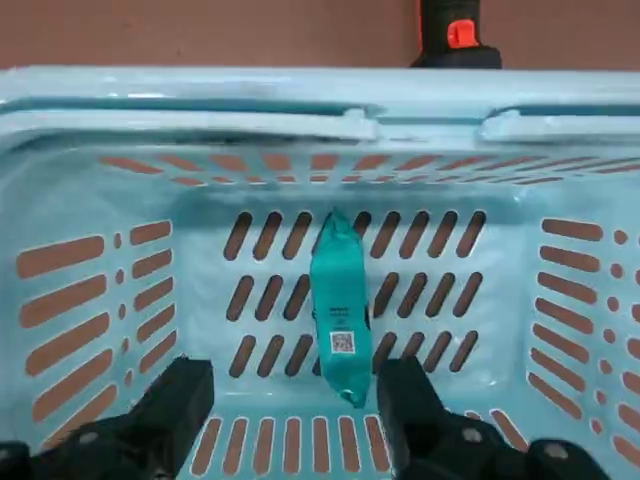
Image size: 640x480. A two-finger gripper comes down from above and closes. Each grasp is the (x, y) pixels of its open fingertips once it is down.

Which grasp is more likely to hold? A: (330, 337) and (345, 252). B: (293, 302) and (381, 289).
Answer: B

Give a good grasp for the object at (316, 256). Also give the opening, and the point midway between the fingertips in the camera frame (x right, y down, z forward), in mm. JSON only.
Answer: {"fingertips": [[297, 306], [377, 298]], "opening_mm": 58, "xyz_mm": [11, 42, 277]}

